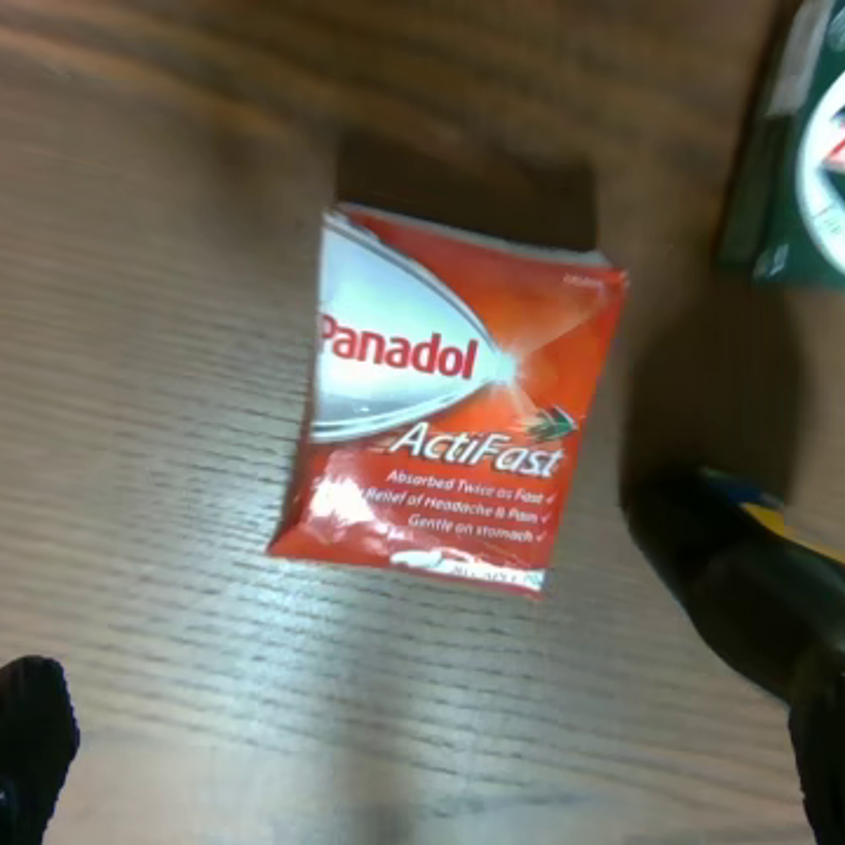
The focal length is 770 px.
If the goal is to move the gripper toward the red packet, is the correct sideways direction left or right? Right
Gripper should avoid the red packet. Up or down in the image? Down
